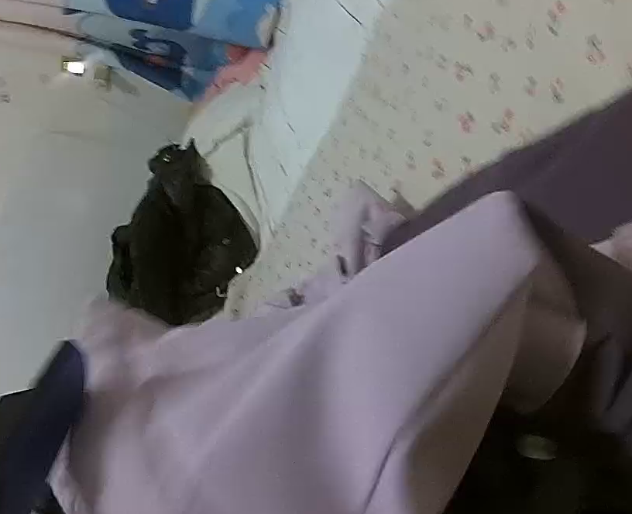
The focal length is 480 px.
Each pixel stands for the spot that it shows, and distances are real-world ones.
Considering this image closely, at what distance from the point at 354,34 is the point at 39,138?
1.19m

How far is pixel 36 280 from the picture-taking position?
3.669 ft

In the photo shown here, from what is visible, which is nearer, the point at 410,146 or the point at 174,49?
the point at 410,146

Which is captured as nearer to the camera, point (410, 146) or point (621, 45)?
point (621, 45)

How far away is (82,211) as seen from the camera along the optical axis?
1.25 meters

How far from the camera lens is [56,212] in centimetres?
122.1

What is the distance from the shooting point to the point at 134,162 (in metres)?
1.38

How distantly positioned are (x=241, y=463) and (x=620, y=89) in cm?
20.9

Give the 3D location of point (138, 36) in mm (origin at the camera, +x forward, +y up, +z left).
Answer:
(951, 502, 394)

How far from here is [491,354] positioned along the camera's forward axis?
0.241ft

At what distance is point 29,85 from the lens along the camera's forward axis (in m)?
1.20

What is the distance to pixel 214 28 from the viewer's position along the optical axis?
0.88 metres

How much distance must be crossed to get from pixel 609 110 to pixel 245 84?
87.2cm

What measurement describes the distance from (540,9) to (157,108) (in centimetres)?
122.5

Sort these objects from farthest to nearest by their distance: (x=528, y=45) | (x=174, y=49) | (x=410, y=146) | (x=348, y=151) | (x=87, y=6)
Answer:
(x=174, y=49), (x=87, y=6), (x=348, y=151), (x=410, y=146), (x=528, y=45)

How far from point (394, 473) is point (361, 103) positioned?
0.49 m

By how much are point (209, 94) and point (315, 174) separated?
0.55 meters

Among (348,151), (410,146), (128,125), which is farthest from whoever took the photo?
(128,125)

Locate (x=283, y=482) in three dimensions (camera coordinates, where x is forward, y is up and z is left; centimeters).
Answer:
(7.4, -3.8, 0.4)

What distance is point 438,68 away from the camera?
336mm

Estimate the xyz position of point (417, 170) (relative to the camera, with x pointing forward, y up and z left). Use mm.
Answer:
(345, 63, -76)

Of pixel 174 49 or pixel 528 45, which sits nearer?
pixel 528 45

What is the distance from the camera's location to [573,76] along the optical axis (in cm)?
20.2
